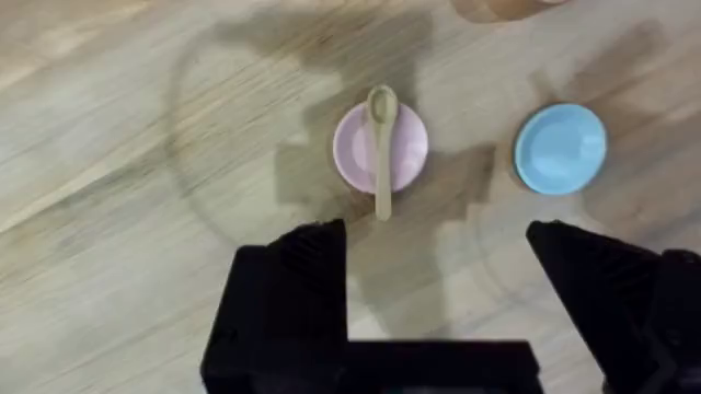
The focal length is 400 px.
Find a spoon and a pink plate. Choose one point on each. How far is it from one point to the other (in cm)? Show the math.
Spoon: pixel (383, 103), depth: about 31.7 cm
Pink plate: pixel (354, 142), depth: about 33.4 cm
Offset in the image plane: about 3.7 cm
Depth offset = 33.4 - 31.7 = 1.7 cm
Total distance = sqrt(offset in the image plane^2 + depth offset^2) = sqrt(3.7^2 + 1.7^2) = 4.1 cm
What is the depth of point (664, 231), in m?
0.38
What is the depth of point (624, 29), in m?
0.33
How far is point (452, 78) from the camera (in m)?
0.33
